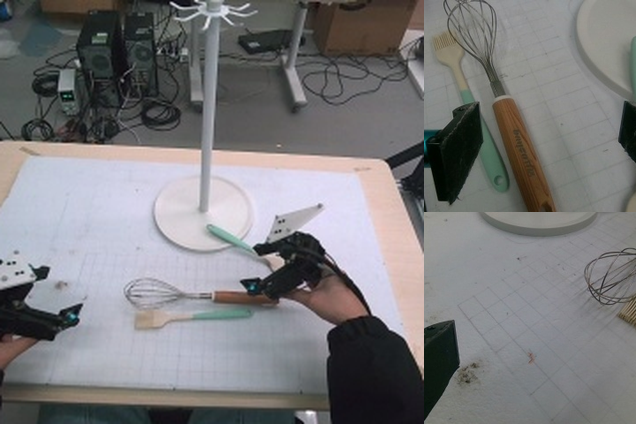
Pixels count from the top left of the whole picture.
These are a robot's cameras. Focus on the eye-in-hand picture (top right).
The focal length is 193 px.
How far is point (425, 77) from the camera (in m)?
0.219
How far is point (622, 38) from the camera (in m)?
0.211
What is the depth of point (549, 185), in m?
0.158
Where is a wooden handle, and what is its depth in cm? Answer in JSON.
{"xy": [520, 146], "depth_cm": 15.4}
